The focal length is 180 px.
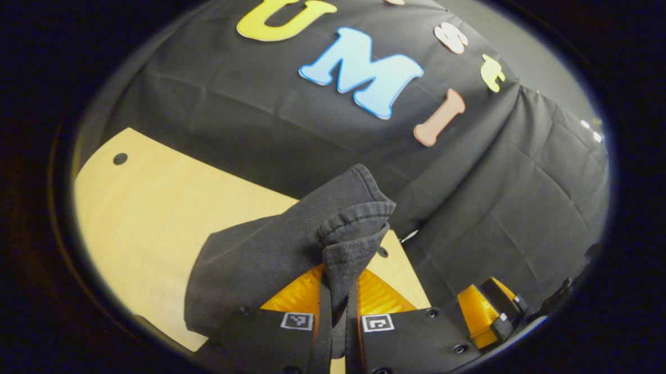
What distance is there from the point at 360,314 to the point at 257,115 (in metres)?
0.70

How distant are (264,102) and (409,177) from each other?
71.9cm

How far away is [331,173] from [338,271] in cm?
66.3

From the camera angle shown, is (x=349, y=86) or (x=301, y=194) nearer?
(x=349, y=86)

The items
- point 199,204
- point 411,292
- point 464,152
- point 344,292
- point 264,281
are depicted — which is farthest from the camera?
point 464,152

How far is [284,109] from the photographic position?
0.58m

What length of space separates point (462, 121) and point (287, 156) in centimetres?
85.4

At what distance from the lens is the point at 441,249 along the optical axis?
27.78 inches

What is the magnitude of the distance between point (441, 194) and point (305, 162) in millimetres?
671

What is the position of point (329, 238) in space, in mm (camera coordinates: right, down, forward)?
(-3, 37, 108)

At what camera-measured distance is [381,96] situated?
1.912ft

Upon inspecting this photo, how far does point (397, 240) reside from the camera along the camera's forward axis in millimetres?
735

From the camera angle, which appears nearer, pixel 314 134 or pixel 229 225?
pixel 229 225

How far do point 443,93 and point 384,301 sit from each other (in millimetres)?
897

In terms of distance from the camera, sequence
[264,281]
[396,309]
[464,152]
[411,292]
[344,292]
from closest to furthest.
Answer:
[396,309] → [344,292] → [264,281] → [411,292] → [464,152]

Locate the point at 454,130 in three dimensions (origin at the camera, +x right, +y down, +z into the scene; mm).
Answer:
(589, -316, 694)

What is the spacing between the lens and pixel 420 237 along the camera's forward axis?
80.8 centimetres

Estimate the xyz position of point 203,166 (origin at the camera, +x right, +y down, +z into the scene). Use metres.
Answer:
(-0.427, -0.075, 0.480)

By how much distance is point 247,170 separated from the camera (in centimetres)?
69.0

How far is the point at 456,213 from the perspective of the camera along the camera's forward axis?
0.70m

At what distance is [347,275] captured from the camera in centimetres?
9.6

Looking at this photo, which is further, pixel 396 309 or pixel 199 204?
pixel 199 204

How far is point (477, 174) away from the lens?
0.66 meters
